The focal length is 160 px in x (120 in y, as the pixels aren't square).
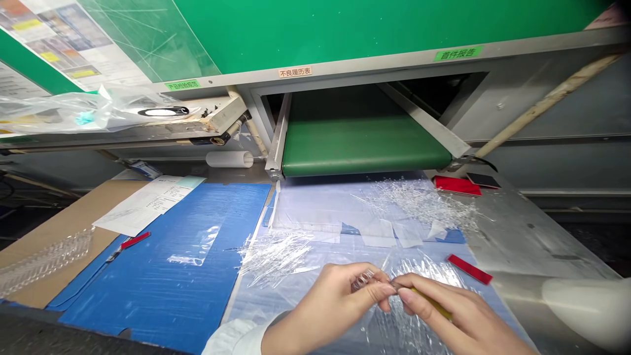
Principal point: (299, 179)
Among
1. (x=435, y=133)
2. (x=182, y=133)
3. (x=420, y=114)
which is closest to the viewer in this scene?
(x=182, y=133)

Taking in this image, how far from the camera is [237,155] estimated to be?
0.612 meters

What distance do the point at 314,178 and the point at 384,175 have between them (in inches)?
9.35

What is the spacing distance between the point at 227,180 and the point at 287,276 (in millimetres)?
472

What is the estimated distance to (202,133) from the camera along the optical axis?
32.6 cm

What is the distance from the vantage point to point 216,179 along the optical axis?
0.634 meters

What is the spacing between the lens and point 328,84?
39.7cm

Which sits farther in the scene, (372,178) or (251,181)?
(251,181)

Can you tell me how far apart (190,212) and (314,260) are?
442mm

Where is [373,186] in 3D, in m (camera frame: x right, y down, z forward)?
(0.235, 0.031, 0.495)

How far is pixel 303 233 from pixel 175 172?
2.218ft

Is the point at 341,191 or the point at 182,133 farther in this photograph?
the point at 341,191

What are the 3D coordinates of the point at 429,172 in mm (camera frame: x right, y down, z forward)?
(431, -29, 518)

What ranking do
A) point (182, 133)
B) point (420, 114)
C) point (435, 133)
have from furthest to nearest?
1. point (420, 114)
2. point (435, 133)
3. point (182, 133)

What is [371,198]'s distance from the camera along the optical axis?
0.461m

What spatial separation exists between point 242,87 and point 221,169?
1.332ft

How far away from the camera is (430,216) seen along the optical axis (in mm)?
388

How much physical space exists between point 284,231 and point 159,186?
604 mm

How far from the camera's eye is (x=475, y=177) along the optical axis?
48.0 centimetres

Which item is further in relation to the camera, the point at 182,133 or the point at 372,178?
the point at 372,178

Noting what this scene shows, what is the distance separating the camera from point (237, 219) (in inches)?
18.61

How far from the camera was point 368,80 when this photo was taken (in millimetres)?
373

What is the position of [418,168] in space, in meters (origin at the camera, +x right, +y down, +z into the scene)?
(0.316, -0.037, 0.415)
